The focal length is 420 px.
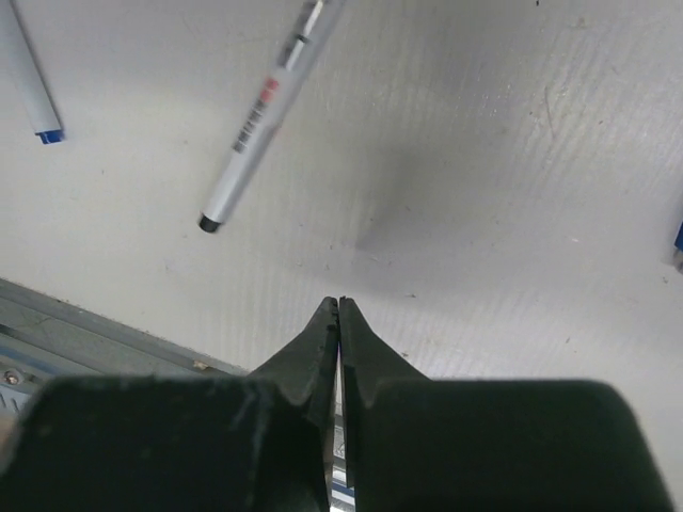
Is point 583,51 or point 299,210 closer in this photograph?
point 583,51

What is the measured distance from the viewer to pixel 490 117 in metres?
0.135

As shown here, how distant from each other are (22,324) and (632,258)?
0.314 metres

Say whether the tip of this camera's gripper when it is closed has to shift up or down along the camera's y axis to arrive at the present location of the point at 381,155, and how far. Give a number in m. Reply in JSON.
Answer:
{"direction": "up", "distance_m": 0.055}

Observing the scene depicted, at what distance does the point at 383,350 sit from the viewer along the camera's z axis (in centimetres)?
9.7

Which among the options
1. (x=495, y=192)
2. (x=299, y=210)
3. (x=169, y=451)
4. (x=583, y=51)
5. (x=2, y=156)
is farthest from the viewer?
(x=2, y=156)

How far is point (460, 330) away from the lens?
16.8cm

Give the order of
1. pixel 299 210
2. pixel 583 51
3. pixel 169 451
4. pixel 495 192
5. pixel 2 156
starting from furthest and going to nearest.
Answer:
1. pixel 2 156
2. pixel 299 210
3. pixel 495 192
4. pixel 583 51
5. pixel 169 451

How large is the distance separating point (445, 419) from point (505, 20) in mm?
130

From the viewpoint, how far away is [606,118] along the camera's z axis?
12.6 cm

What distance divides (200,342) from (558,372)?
16.5 centimetres

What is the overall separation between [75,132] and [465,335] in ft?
0.618

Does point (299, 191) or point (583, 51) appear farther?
point (299, 191)

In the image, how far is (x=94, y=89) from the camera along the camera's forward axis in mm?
169

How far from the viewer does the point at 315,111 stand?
149mm

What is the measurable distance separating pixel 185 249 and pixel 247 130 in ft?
0.212

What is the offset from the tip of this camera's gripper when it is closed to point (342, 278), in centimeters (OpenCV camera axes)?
(0.1, -0.9, 2.4)

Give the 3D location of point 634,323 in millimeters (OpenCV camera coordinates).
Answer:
(105, 23, 148)

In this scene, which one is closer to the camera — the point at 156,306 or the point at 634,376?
the point at 634,376

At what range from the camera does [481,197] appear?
5.72 inches

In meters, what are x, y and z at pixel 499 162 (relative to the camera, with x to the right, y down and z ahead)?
(0.053, -0.032, 0.139)

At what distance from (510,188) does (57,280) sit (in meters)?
0.228

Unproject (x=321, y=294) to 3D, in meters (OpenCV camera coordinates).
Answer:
(-0.009, 0.016, 0.179)

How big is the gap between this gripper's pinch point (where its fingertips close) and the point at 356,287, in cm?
2.5

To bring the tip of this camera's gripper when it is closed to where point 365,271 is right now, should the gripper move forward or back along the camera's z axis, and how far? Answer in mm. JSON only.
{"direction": "forward", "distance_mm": 19}

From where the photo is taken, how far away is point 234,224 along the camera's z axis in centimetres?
17.7

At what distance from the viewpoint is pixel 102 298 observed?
0.709 ft
